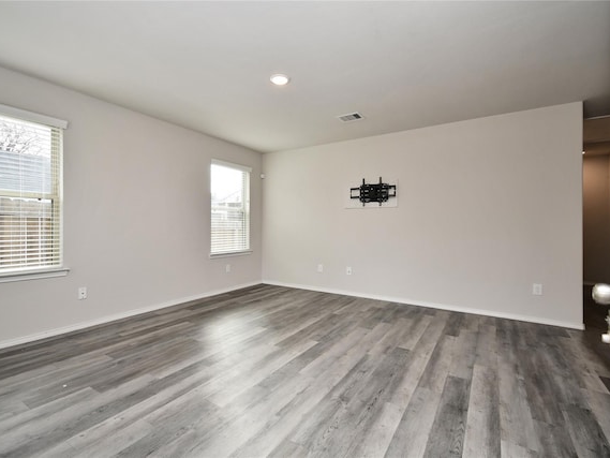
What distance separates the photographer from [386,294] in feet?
15.0

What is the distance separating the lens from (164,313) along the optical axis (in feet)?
12.2

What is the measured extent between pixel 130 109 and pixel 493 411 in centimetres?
439

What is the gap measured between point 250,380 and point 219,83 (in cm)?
261

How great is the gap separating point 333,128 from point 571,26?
255 cm

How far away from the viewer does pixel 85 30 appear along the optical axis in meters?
2.14

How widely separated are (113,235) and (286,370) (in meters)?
2.52

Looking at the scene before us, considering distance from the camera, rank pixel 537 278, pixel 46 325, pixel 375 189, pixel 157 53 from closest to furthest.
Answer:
pixel 157 53 < pixel 46 325 < pixel 537 278 < pixel 375 189

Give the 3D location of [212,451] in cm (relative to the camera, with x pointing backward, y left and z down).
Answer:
(-152, 46, 110)

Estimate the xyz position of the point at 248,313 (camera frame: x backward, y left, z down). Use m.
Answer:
(-3.78, 0.70, 1.04)

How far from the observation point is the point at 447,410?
191 cm

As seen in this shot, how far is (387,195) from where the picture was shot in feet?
14.9

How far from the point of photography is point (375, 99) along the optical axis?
10.9 ft

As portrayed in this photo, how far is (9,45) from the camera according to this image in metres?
2.31

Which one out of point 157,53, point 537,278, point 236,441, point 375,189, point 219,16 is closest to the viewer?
point 236,441

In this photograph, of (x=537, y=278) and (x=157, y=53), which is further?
(x=537, y=278)

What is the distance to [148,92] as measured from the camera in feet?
10.3

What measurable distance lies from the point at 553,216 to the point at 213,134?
4450 millimetres

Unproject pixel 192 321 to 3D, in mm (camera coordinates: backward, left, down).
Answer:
(-3451, 1271, 1037)

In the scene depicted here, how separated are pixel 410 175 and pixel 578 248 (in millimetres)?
2007

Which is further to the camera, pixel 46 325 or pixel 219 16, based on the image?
pixel 46 325

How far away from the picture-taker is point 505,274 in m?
3.80

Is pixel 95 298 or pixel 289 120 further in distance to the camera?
pixel 289 120
